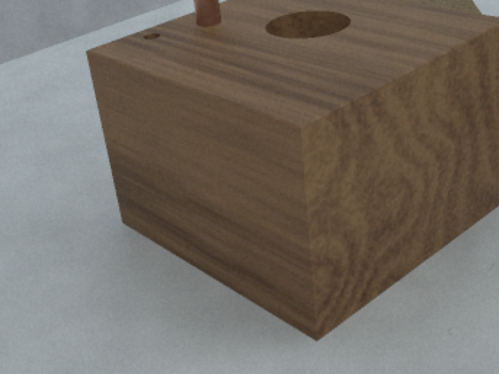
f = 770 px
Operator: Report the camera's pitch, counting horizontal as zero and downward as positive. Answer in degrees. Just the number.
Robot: 30
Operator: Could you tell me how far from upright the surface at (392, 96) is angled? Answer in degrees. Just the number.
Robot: 0
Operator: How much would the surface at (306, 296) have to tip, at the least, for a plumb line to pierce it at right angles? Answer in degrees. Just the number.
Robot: 90
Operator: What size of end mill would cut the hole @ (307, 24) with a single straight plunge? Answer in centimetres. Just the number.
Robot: 2.9
